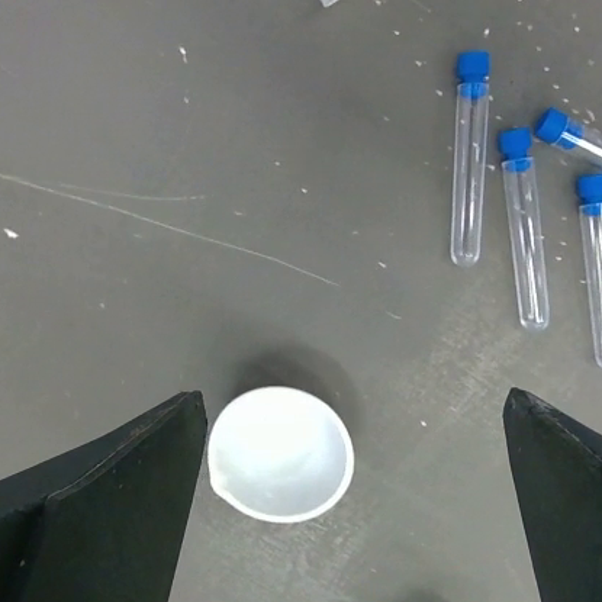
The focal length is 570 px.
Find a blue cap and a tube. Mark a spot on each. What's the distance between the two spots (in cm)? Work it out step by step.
Blue cap: pixel (594, 187), depth ≈ 24.0 cm
Tube: pixel (472, 124), depth ≈ 24.5 cm
Offset in the image plane ≈ 5.8 cm
Depth offset = 24.5 - 24.0 = 0.5 cm
Straight-line distance = sqrt(offset in the image plane^2 + depth offset^2) = sqrt(5.8^2 + 0.5^2) = 5.8 cm
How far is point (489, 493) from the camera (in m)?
0.280
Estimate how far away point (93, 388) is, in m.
0.272
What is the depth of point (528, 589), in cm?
29.0
